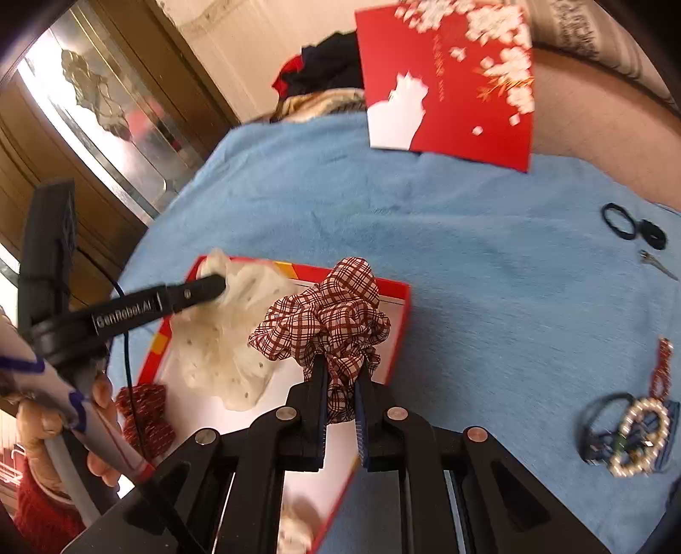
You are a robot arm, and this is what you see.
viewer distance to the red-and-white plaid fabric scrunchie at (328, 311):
13 centimeters
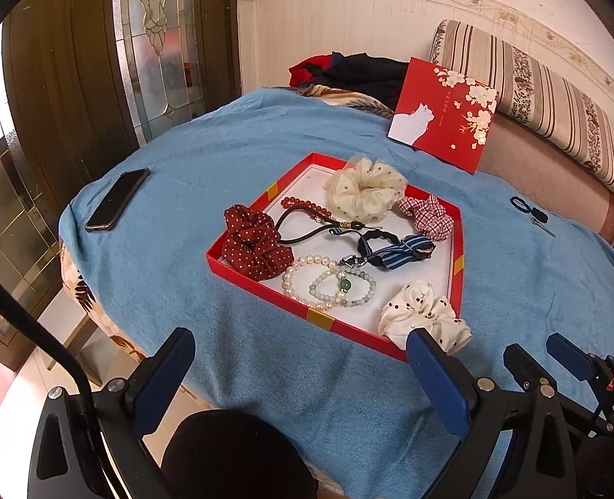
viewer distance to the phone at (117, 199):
34 centimeters
